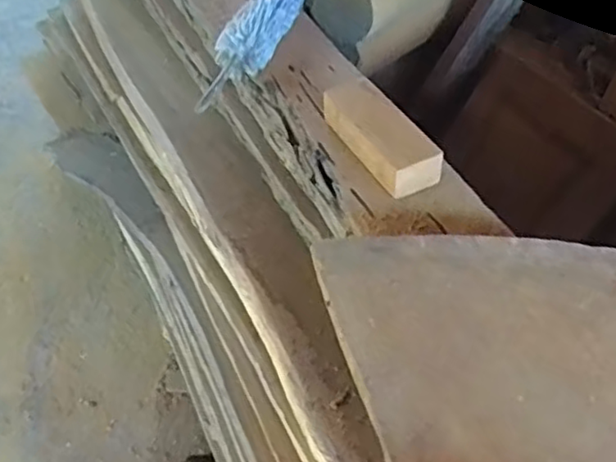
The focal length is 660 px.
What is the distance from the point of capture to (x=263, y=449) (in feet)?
2.81

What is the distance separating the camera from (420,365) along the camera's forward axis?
51.7 cm

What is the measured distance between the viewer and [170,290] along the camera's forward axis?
43.64 inches

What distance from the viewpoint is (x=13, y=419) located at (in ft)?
4.44

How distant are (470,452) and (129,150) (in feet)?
3.08

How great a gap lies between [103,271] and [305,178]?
986 mm

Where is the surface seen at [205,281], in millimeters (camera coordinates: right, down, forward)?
(-162, 79, 1023)

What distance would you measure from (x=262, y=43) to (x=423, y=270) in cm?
42.1

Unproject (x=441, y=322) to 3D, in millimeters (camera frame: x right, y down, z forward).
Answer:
(109, 75, 545)

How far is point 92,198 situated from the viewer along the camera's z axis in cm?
173.7

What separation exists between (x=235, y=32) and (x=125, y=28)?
37.5 centimetres

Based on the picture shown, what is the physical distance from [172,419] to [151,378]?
0.12 meters

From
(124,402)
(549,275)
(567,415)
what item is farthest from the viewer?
(124,402)

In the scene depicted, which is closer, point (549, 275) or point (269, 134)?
point (549, 275)

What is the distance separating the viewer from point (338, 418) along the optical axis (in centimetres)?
64.5

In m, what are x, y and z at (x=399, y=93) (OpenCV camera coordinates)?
(0.176, -0.265, 1.279)

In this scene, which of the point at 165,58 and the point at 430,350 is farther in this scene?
the point at 165,58

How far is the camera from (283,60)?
870 mm

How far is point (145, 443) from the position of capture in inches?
53.35

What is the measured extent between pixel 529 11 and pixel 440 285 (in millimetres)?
958

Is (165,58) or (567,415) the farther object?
(165,58)

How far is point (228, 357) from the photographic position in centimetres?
94.3

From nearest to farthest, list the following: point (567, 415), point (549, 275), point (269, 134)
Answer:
point (567, 415) → point (549, 275) → point (269, 134)
